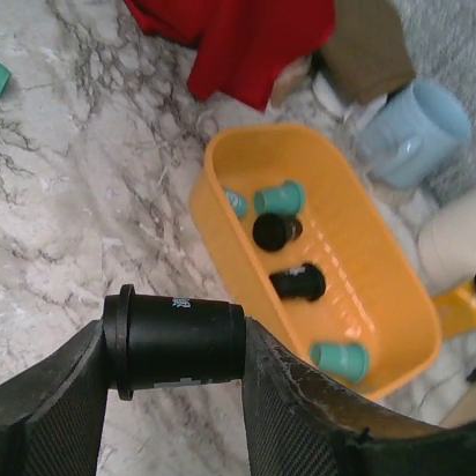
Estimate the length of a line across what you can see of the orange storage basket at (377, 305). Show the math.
Real size ≈ 24.3 cm
Opposite edges: (228, 130), (390, 392)
Size in the image = √((390 - 228)² + (392 - 130)²) = 308 px
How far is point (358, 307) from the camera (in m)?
0.44
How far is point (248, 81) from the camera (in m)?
0.52
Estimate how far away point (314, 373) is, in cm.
9.8
